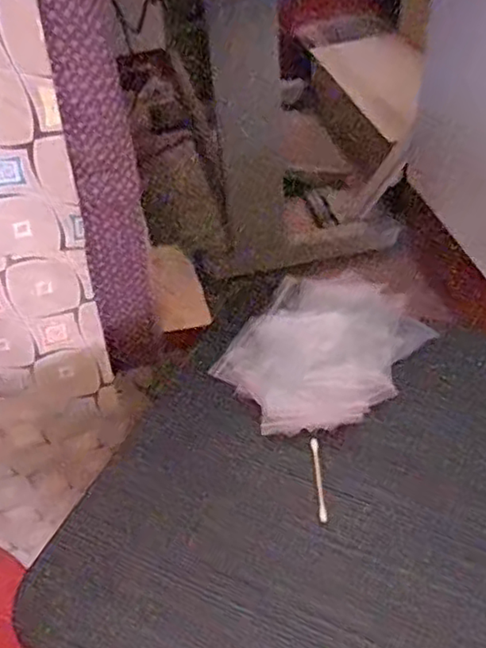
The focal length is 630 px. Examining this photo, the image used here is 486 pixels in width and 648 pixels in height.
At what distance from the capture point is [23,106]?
0.458 metres

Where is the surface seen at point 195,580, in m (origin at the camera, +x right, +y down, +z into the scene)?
(-0.033, 0.179, 0.431)

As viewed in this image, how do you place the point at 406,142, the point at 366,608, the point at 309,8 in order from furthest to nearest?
the point at 309,8 → the point at 406,142 → the point at 366,608

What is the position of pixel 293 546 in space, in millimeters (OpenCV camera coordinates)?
(36, 159, 440)

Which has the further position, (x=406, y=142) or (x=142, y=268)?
(x=406, y=142)

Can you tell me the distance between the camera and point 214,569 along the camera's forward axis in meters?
0.435

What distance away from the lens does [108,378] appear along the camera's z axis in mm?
651

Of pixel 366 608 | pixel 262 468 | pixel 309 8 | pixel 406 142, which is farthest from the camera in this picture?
pixel 309 8

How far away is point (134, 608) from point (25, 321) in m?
0.283

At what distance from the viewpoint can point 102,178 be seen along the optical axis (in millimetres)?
526

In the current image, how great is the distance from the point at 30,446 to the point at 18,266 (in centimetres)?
27.9

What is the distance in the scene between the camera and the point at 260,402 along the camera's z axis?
0.505 metres

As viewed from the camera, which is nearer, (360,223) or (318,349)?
(318,349)

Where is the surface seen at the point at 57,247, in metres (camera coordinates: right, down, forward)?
(-0.160, -0.066, 0.546)

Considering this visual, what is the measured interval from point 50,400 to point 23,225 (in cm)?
20.9

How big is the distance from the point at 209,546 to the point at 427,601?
155 millimetres

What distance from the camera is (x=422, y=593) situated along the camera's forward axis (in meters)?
0.421

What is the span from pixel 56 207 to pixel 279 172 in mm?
854

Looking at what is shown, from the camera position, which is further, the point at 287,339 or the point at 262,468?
the point at 287,339

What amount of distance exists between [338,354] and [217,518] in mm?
174

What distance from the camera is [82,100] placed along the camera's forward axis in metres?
0.478

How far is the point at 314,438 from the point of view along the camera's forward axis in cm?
48.3

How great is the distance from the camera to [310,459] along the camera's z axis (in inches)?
18.64
